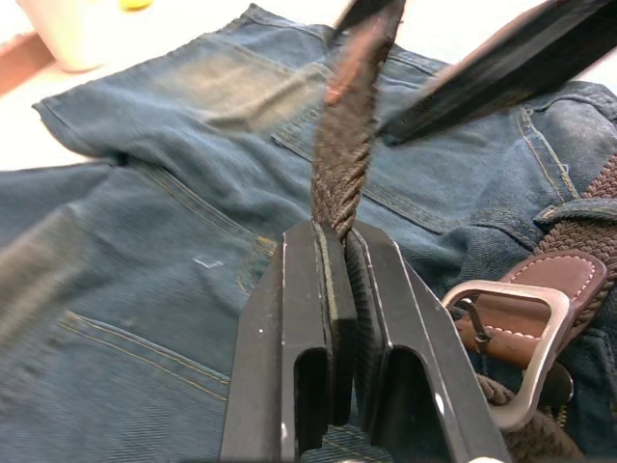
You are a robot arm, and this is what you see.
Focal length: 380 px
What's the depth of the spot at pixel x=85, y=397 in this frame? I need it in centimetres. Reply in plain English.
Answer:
The image puts the spot at pixel x=85, y=397 at a depth of 18.2cm.
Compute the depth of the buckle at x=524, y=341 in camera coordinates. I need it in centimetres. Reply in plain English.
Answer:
The depth of the buckle at x=524, y=341 is 11.9cm.
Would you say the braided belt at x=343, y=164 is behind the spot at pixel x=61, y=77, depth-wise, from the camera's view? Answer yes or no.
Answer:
No.
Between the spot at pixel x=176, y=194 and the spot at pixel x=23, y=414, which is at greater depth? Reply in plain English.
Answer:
Of the pair the spot at pixel x=176, y=194 and the spot at pixel x=23, y=414, the one farther out is the spot at pixel x=176, y=194.
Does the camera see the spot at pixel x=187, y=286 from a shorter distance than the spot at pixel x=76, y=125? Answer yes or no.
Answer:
Yes.
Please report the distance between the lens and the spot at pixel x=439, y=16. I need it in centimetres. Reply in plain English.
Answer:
The distance from the camera to the spot at pixel x=439, y=16 is 42.9cm.
